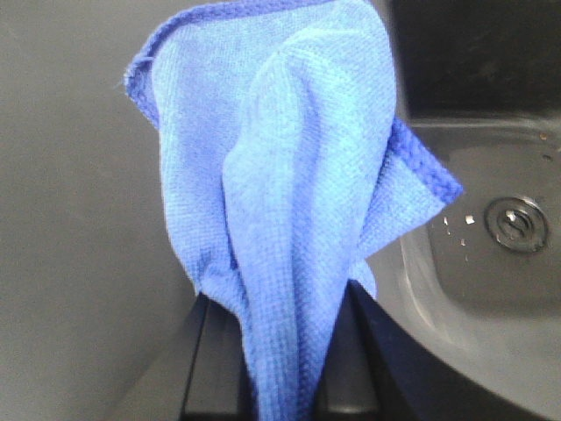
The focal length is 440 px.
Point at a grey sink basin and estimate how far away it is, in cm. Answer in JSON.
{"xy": [491, 299], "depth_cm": 64.0}
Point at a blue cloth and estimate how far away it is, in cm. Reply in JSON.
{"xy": [289, 175], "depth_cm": 10.1}
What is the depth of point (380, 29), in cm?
11.9
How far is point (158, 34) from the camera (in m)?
0.130
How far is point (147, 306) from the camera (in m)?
0.325
